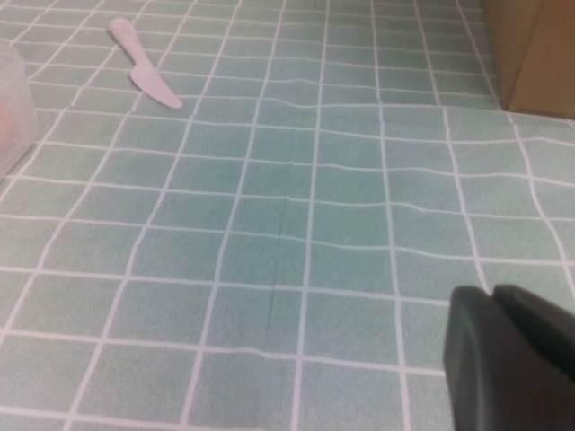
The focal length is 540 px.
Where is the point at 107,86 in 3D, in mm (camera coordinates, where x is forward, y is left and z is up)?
(453, 143, 112)

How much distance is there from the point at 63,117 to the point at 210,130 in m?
0.114

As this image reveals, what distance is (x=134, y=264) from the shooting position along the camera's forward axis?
11.86 inches

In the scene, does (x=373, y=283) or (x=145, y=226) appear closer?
(x=373, y=283)

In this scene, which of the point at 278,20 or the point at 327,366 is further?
the point at 278,20

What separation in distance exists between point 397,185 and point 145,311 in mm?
180

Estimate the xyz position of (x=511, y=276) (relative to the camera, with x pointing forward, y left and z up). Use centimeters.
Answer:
(30.0, -12.7, -3.0)

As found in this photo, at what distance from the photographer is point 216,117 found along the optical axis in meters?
0.419

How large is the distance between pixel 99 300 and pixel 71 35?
0.345 metres

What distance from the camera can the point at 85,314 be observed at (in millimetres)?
276

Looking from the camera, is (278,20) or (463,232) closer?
(463,232)

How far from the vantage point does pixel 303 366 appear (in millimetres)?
254

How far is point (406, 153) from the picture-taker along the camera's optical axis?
387 millimetres

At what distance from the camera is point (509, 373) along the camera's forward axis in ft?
0.271

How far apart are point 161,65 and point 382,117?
203mm

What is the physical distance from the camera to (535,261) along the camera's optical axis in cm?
30.8

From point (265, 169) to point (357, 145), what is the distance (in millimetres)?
72

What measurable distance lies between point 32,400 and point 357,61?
1.255 feet

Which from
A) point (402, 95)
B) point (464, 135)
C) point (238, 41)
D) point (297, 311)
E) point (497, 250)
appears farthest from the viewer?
point (238, 41)

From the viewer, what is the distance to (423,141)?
1.306 feet

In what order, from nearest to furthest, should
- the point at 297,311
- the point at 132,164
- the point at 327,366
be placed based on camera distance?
the point at 327,366 → the point at 297,311 → the point at 132,164

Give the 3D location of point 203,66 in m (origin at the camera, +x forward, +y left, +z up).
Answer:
(0.481, 0.068, 0.137)

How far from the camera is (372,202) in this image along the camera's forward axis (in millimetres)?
344
